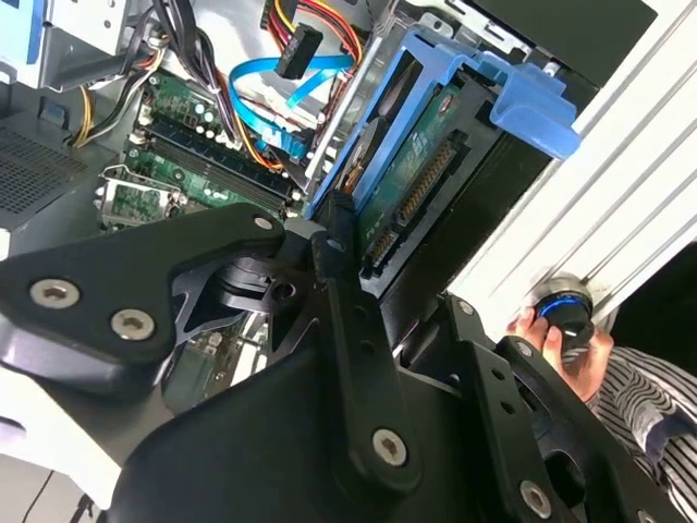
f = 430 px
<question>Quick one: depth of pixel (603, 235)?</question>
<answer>443 mm.</answer>
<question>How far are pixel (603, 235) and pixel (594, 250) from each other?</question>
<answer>18 mm.</answer>
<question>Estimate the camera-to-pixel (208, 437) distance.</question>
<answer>60 mm.</answer>
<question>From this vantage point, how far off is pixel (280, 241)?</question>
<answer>114 mm.</answer>
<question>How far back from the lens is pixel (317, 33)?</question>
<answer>193 mm.</answer>
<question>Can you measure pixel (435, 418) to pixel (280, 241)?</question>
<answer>58 mm.</answer>
